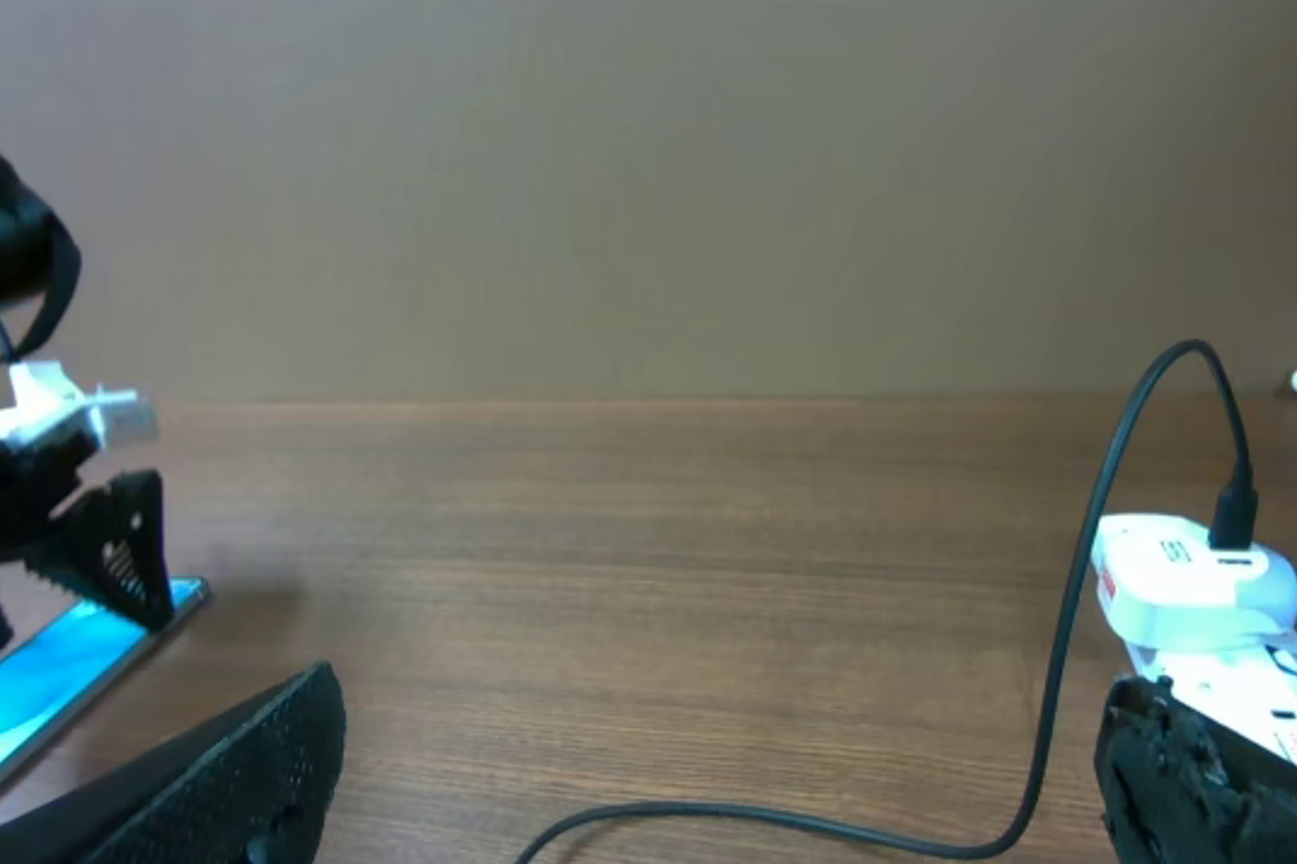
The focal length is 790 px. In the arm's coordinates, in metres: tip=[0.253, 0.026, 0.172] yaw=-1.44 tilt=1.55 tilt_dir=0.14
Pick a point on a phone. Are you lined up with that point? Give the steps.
Phone: at (18, 705)
Going straight down, the gripper lands: below the image
Offset right in the image ≈ -0.346 m
Offset up in the image ≈ 0.198 m
Image right, in the arm's axes = (cos(yaw), sin(yaw)) = (cos(-1.44), sin(-1.44)) = (0.130, -0.991)
Image up, in the arm's axes = (-sin(yaw), cos(yaw)) = (0.991, 0.130)
Move = offset right × image right + offset up × image up = -0.346 × (0.130, -0.991) + 0.198 × (0.991, 0.130) = (0.151, 0.369) m
New position = tip + move = (0.253, 0.026) + (0.151, 0.369) = (0.404, 0.395) m
Distance to move = √(0.151² + 0.369²) = 0.399 m
Lined up (within 0.02 m)? 0.399 ≥ 0.02, so no
